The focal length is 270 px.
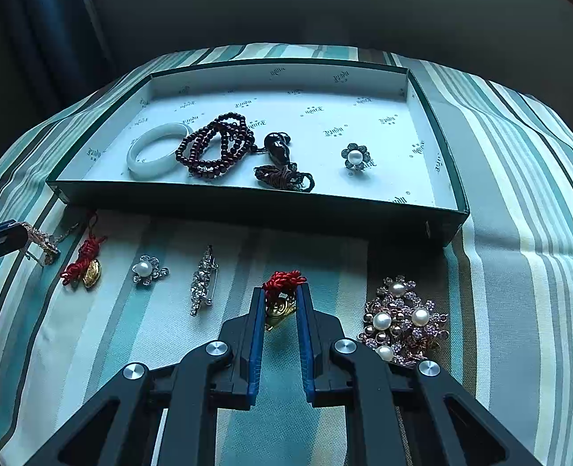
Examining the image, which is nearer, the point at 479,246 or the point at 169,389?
the point at 169,389

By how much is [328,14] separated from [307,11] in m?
0.056

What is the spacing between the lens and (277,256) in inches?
6.26

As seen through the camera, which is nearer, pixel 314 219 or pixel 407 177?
pixel 314 219

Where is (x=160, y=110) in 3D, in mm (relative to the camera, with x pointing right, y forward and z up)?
(-153, 282, 148)

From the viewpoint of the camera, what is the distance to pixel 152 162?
203mm

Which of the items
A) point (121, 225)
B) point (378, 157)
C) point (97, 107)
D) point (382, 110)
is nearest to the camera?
point (121, 225)

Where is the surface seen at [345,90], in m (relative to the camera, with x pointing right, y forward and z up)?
(0.067, 0.271, 0.160)

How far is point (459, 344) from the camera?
11.7 cm

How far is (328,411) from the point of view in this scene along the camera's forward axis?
0.354 ft

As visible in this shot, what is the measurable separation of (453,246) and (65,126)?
0.544 metres

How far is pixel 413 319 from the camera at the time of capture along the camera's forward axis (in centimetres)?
12.0

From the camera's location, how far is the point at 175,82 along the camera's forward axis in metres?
0.295

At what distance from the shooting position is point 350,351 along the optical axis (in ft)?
0.245

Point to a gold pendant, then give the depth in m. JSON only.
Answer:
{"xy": [283, 283], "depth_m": 0.125}

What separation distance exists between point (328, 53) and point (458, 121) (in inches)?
10.50

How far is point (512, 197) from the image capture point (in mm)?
174

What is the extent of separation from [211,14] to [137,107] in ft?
1.801
